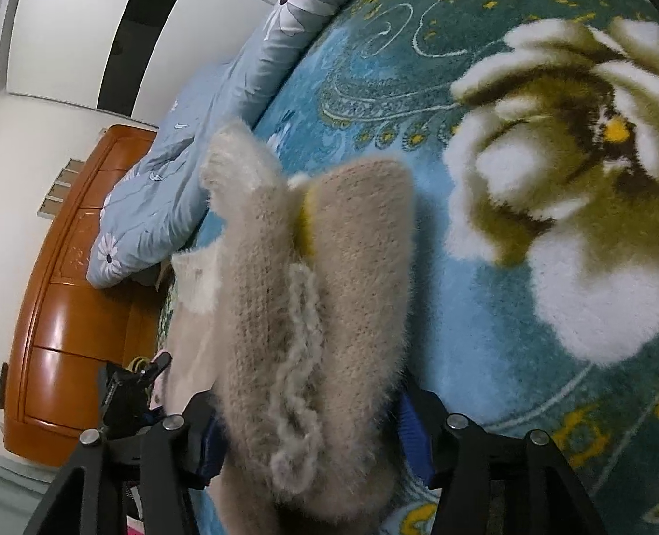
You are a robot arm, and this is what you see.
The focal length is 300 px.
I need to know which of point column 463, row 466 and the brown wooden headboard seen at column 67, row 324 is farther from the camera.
The brown wooden headboard seen at column 67, row 324.
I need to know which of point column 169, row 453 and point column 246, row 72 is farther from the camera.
Point column 246, row 72.
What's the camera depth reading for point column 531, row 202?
~8.1 centimetres.
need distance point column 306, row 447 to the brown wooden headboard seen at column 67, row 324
~112.9 centimetres.
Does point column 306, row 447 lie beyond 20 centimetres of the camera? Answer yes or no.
No.
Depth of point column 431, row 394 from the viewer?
~8.7 centimetres.
